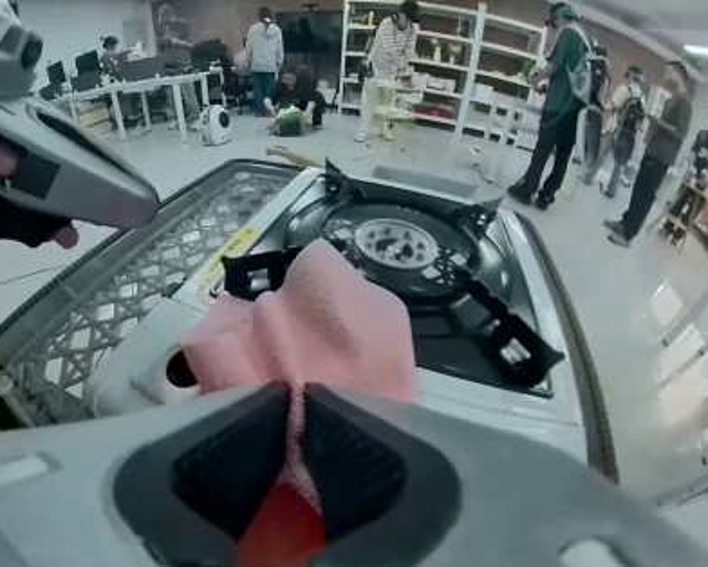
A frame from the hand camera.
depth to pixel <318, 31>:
3.214 metres
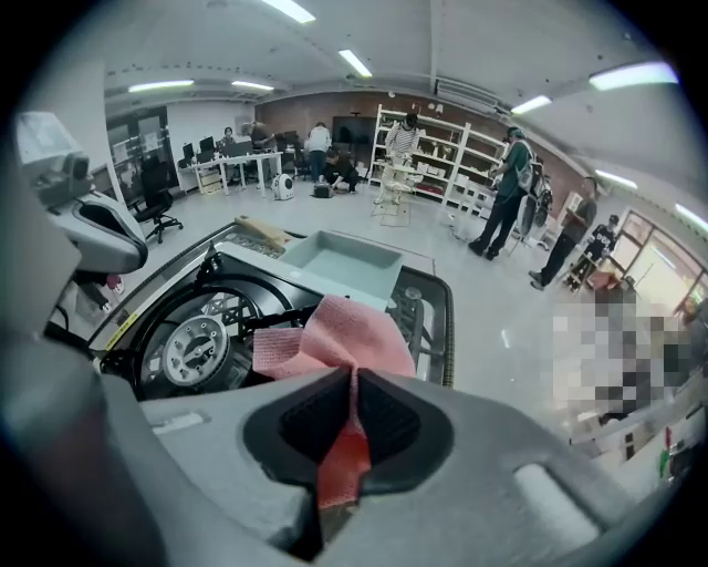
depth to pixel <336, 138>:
3.436 metres
